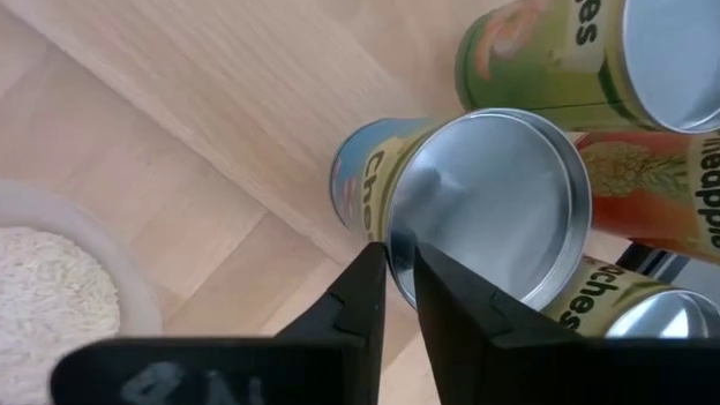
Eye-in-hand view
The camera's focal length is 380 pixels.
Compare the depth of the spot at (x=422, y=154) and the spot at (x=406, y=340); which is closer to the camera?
spot at (x=422, y=154)
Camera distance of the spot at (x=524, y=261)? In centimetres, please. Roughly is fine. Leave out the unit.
12
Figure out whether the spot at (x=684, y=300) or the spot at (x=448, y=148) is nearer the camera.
spot at (x=448, y=148)
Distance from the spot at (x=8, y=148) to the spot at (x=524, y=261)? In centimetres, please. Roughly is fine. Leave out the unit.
25
